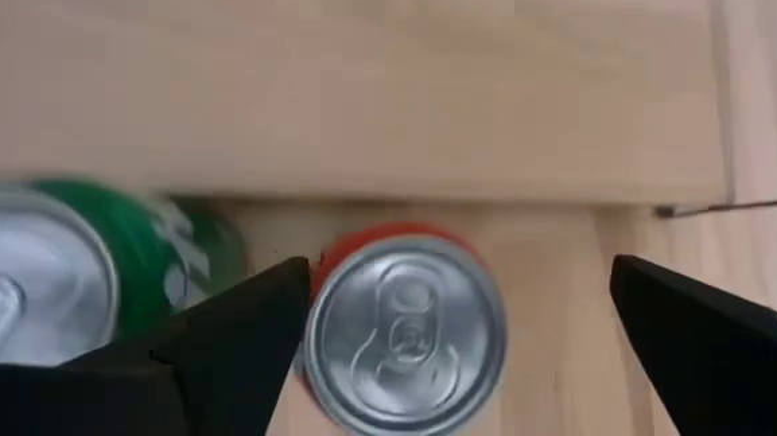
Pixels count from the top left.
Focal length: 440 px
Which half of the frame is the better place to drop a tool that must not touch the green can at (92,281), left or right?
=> right
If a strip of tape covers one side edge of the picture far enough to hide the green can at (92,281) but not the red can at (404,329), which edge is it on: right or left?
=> left
